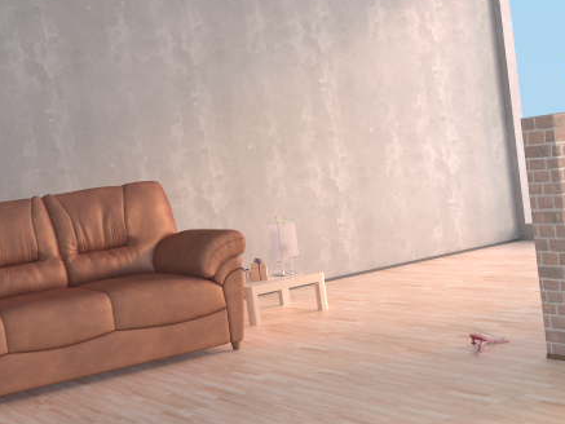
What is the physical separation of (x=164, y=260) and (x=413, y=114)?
3109 millimetres

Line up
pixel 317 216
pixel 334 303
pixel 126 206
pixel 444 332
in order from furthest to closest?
pixel 317 216
pixel 334 303
pixel 126 206
pixel 444 332

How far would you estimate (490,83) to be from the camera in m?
9.29

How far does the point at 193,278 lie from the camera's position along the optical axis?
6.11 meters

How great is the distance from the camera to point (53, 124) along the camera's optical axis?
24.6ft

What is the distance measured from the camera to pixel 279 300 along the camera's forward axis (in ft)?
25.1

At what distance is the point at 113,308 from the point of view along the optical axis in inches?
230

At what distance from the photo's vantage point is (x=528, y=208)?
30.7 feet

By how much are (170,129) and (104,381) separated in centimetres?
253

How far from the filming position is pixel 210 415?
4798 mm

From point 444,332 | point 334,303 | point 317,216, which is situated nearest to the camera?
point 444,332

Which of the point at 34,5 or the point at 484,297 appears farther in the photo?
the point at 34,5

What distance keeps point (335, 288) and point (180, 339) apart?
2233 millimetres

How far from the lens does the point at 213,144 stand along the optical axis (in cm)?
807

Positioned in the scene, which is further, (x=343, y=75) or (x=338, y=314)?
(x=343, y=75)

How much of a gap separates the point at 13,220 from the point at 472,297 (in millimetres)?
2727

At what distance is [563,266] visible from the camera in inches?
191

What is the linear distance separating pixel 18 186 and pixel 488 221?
3.86m

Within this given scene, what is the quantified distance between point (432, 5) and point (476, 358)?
14.6 feet

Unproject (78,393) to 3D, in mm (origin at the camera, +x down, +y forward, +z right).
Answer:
(894, 5623, -1004)

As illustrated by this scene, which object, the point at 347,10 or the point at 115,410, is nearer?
the point at 115,410

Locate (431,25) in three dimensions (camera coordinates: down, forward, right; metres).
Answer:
(-1.46, 9.00, 1.16)

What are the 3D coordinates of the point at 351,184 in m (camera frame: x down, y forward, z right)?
(-0.21, 8.63, 0.52)
